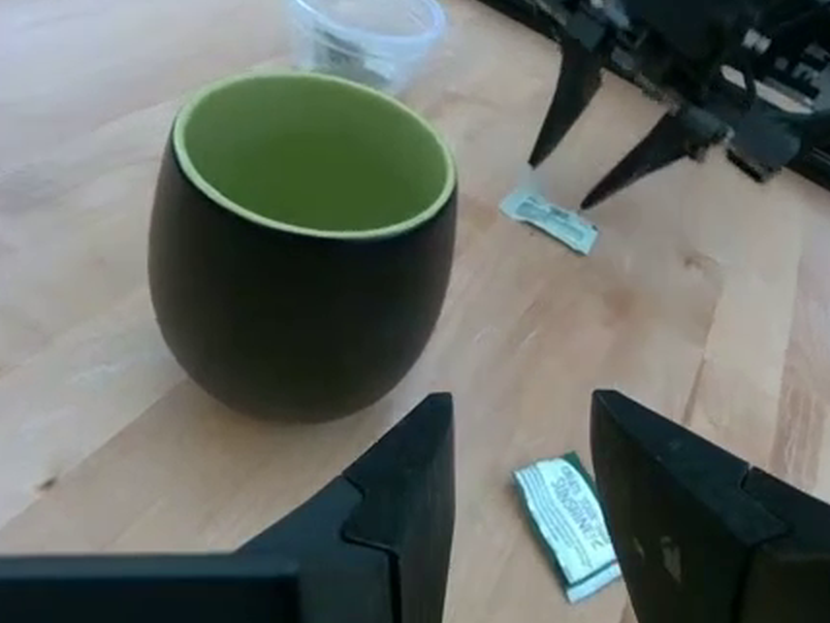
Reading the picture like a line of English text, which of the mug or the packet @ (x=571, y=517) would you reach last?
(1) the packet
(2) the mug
(1) the packet

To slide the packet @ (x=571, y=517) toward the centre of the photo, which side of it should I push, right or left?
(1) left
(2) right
(2) right

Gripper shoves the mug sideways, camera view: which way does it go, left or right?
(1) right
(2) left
(2) left

